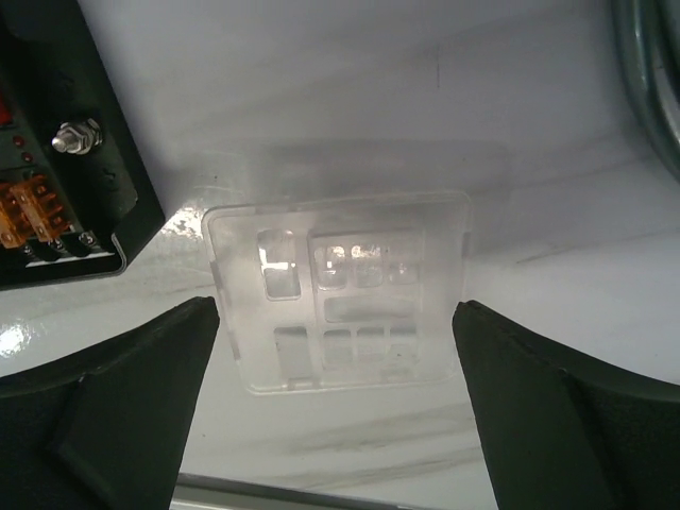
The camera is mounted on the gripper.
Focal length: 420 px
distance camera to the spot at pixel (111, 322) - 0.19 meters.
distance the spot at pixel (252, 415) to the spot at pixel (311, 270) - 0.10 meters.
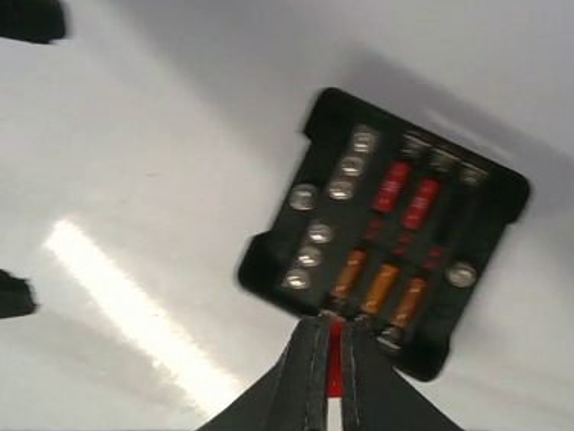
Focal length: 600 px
distance camera to the spot at pixel (301, 314) - 0.23 meters.
distance the spot at pixel (301, 314) to the spot at pixel (474, 362) - 0.08 meters.
